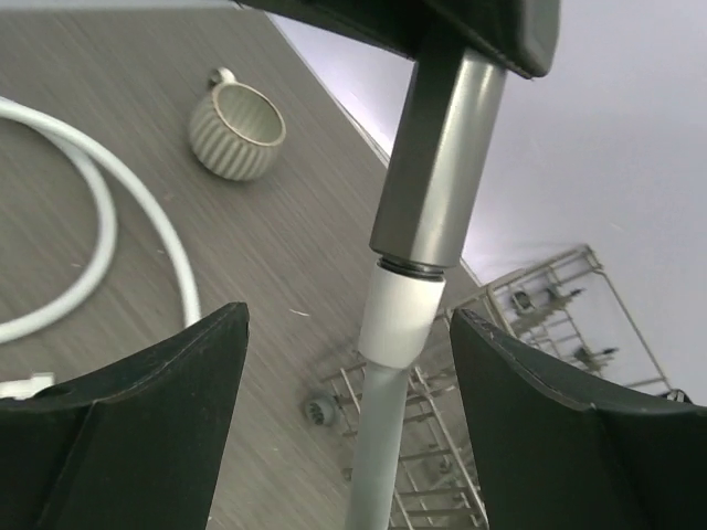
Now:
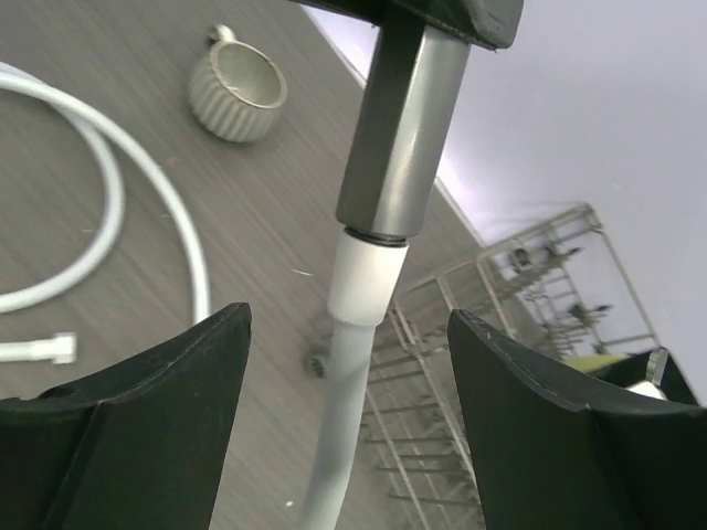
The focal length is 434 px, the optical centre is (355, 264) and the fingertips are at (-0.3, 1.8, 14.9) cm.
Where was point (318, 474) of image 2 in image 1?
[352, 522]
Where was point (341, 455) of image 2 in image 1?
[379, 499]
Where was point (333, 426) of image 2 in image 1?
[366, 466]
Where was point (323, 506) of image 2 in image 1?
out of view
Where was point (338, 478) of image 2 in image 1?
[377, 526]
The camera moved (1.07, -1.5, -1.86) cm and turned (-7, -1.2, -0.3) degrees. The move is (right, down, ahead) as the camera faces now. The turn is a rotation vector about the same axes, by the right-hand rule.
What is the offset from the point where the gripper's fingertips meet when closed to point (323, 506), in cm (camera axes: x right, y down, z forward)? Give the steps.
In image 1: out of view, so can't triangulate
Depth: about 15.8 cm
Right of the camera = (x - centre x) * depth / focal length = (323 - 355) * 15.8 / 434 = -1.2 cm
Down from the camera = (y - centre y) * depth / focal length = (506 - 264) * 15.8 / 434 = 8.8 cm
Offset = (right, down, depth) - fingertips = (-1.2, 8.8, 15.8) - (-0.3, 1.8, 14.9) = (-0.9, 7.0, 0.9) cm
Between the fingers? no
